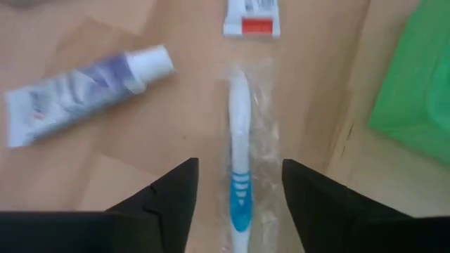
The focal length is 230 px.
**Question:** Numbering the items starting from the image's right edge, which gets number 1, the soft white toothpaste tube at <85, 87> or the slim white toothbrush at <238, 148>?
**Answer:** The slim white toothbrush.

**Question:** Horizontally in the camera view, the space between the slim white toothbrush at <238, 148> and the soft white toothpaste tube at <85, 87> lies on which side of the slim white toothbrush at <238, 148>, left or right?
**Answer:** Left.

